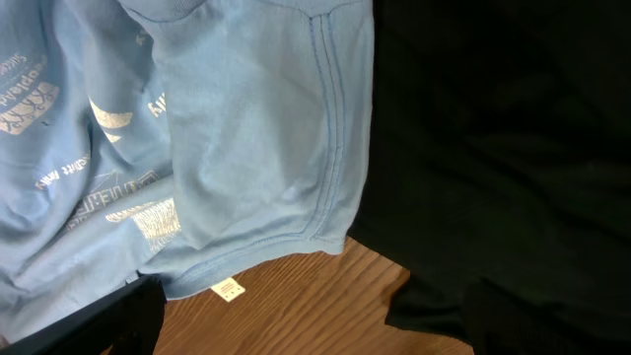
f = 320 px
<question>What's the as-the-crow-flies distance from the spot at column 51, row 19 to the spot at column 175, row 110? Measure in cm. A rough figure will do.</question>
<answer>10cm</answer>
<question>Estimate depth: the spot at column 482, row 206. Measure in cm. A rough figure will do.</question>
<answer>20cm</answer>
<question>Tell me the distance from the camera to the spot at column 451, row 224. Measure in cm. A rough figure will do.</question>
<answer>21cm</answer>
<question>Compared with the spot at column 430, row 184, is the spot at column 110, row 226 farther from the camera? Write 1 for yes and 0 for no.</question>
<answer>1</answer>
<question>How far from the camera would you say the spot at column 211, row 313 is? Measure in cm. A rough figure will do.</question>
<answer>30cm</answer>
